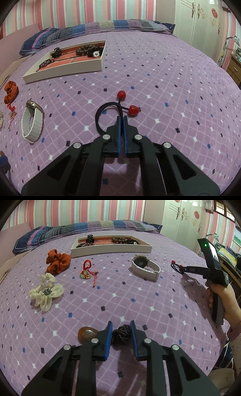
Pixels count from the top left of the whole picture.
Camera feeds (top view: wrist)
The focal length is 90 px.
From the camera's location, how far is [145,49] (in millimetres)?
362

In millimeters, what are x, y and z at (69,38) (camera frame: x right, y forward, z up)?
(-582, 788, 648)

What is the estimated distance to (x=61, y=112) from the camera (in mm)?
139

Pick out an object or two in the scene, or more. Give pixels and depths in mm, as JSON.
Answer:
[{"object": "bed", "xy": [165, 68], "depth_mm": 250}]

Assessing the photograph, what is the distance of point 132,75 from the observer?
0.717 feet

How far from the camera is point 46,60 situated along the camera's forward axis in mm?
306

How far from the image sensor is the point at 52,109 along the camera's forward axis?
0.471 ft

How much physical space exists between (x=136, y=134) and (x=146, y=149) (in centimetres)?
2.6

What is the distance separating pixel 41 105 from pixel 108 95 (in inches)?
6.08

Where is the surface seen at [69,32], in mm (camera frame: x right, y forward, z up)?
(-592, 771, 741)

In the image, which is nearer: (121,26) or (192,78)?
(192,78)

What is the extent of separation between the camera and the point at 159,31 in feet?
2.956

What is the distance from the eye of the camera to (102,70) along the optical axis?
237 millimetres

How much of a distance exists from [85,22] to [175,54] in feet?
5.260

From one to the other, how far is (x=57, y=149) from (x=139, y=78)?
0.210 metres

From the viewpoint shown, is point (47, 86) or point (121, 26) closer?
point (47, 86)

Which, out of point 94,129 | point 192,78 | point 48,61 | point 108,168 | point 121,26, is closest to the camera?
point 108,168

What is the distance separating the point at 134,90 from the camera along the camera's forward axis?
0.179 metres
